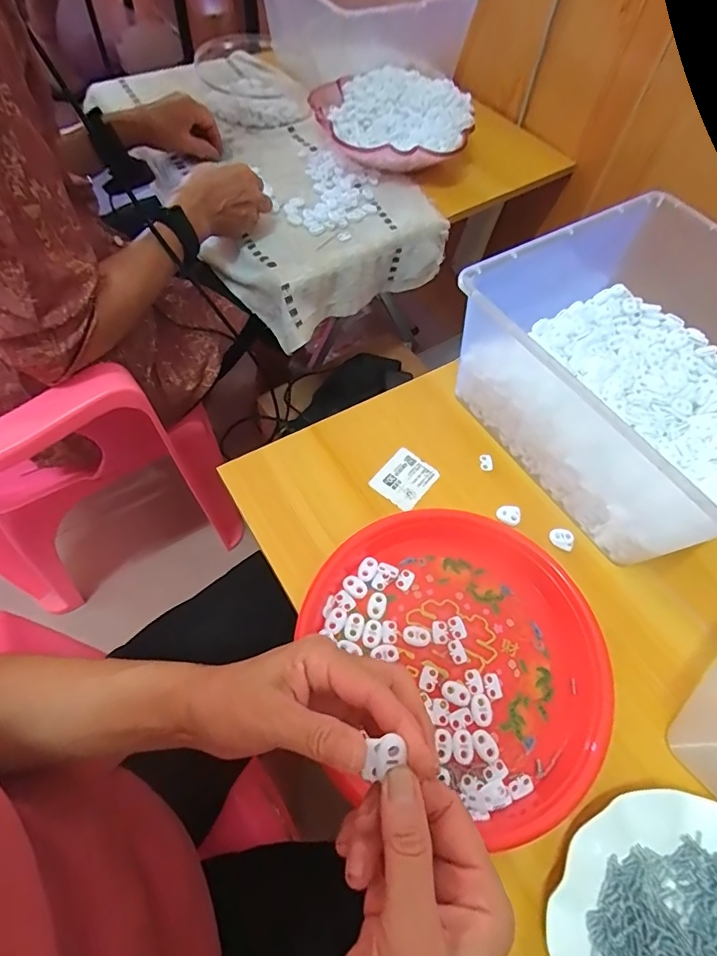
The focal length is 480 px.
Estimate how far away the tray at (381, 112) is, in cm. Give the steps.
Edge pixels: (310, 108), (474, 109)
Physical size ≈ 25.3 cm
Size in the image = √((474 - 310)² + (109 - 108)²) = 164 px
Distance from the camera = focal length × physical size / size in the image = 480 × 25.3 / 164 = 74.0 cm
